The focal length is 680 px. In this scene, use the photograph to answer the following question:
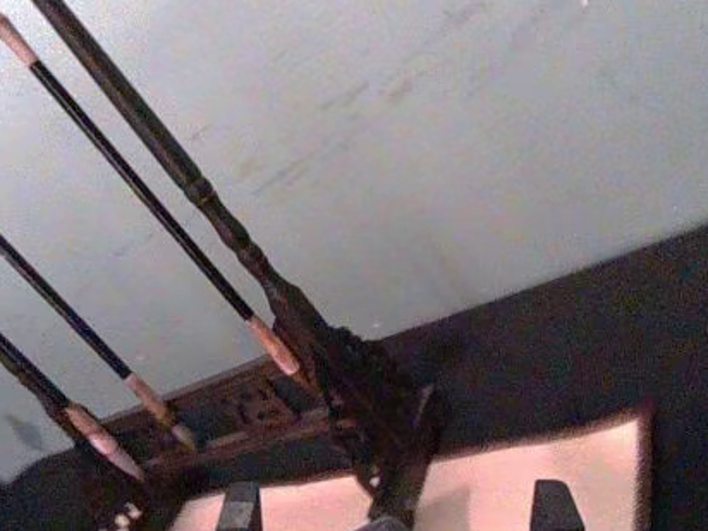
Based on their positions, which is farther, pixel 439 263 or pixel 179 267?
pixel 179 267

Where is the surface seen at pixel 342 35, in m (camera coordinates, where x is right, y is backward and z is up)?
(-0.007, -0.429, 0.144)

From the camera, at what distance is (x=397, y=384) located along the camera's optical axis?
1.307ft

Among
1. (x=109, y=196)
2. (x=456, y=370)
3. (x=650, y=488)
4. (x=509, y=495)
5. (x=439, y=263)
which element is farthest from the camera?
(x=109, y=196)

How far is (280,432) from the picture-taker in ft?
1.347

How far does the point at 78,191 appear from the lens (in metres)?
0.601

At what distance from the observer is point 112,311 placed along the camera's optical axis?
0.692m

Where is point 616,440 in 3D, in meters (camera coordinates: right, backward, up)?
(0.123, -0.311, -0.082)

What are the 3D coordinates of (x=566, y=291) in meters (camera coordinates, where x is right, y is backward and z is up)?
(0.141, -0.446, -0.017)

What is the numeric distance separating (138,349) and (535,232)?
0.449 metres

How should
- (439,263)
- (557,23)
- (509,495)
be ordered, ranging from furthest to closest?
(439,263), (557,23), (509,495)

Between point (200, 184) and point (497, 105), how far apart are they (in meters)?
0.197

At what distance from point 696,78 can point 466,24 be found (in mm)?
131

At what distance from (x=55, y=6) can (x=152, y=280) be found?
0.372m

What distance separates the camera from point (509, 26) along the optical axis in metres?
0.389

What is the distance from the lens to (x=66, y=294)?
70.2cm

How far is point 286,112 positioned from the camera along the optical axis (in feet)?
1.567

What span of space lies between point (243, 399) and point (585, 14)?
0.969 ft

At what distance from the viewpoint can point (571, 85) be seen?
15.58 inches

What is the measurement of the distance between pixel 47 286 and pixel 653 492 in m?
0.343

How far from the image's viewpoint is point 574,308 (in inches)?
16.69

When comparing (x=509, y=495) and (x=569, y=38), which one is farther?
(x=569, y=38)

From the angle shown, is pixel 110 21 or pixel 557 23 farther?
pixel 110 21
